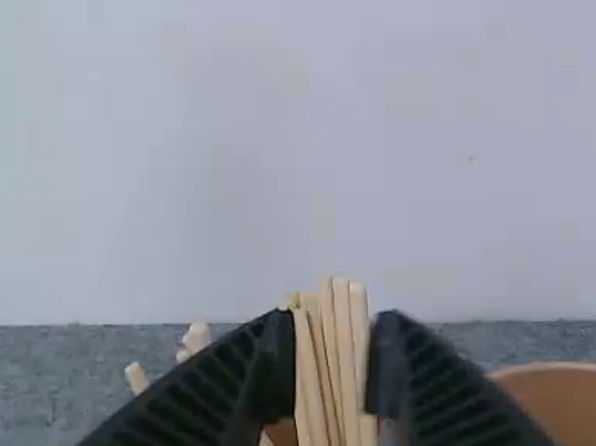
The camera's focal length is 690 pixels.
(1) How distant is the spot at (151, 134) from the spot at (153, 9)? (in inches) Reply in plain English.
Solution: About 3.2 in, straight-line.
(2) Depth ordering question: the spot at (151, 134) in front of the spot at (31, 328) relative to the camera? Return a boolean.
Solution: True
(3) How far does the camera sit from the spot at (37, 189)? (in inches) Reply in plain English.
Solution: Estimated at 19.0 in.
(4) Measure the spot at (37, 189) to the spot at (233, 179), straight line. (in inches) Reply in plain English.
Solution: About 5.2 in apart.
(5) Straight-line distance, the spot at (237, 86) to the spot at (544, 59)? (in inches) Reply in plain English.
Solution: Straight line: 7.4 in.
